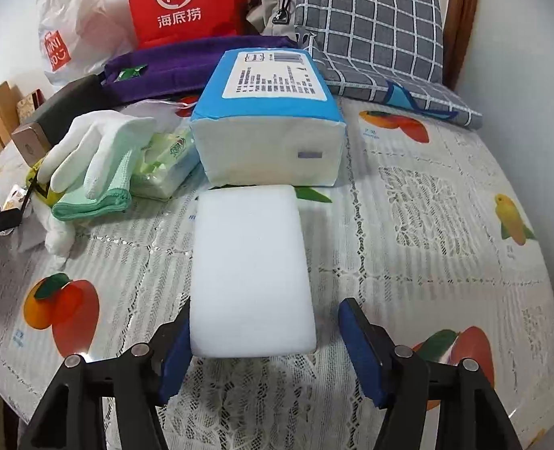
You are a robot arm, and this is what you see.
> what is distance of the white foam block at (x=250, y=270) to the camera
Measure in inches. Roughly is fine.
4 inches.
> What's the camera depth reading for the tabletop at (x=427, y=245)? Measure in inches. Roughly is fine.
6 inches.
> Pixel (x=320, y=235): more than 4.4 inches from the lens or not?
Yes.
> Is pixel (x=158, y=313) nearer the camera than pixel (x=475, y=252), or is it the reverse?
Pixel (x=158, y=313).
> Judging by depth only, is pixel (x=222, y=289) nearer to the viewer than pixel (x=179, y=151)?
Yes.
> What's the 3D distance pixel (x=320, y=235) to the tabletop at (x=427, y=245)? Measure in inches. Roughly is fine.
3 inches.
